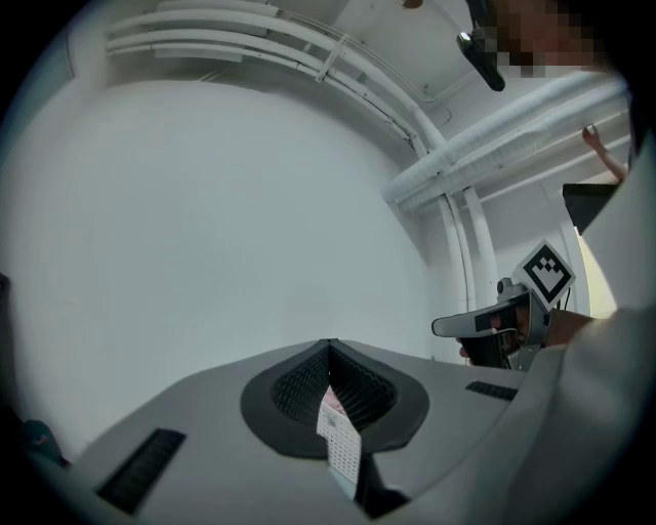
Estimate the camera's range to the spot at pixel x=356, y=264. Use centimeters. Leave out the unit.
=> 76.4
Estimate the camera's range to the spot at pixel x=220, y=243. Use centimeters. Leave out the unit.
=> 47.9
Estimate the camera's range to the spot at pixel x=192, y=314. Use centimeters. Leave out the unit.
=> 38.9
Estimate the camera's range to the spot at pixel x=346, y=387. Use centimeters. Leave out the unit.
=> 8.3
